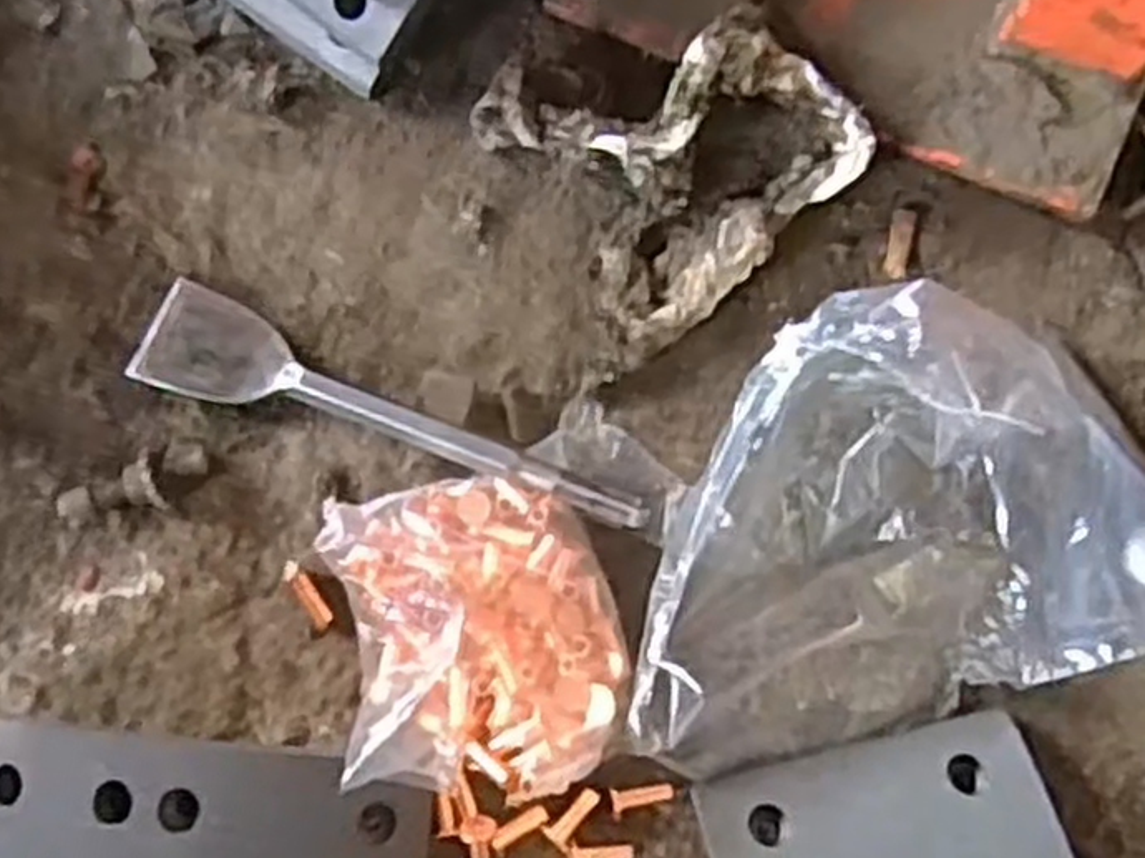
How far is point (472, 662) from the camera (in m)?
0.479
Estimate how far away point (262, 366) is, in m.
0.535
